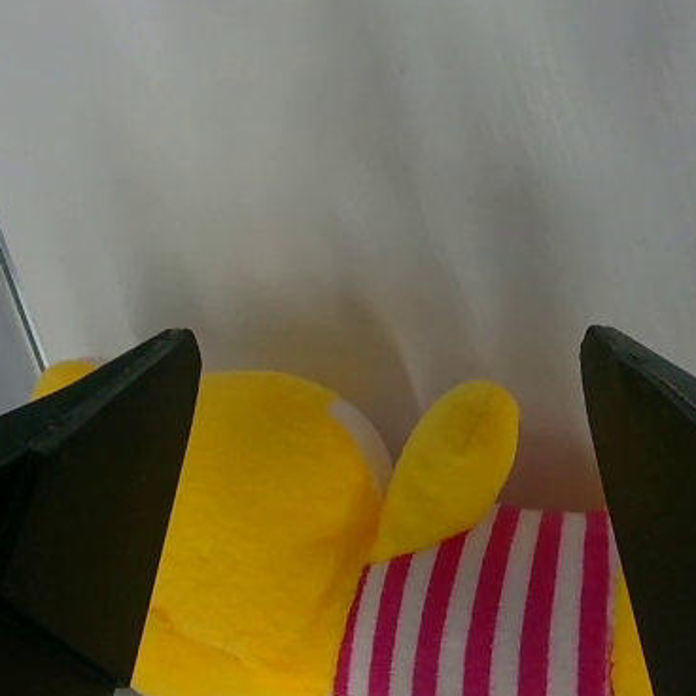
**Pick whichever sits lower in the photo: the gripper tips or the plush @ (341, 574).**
the plush @ (341, 574)

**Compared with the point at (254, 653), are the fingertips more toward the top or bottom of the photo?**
top

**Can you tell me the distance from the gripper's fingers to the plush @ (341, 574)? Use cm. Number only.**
6.6

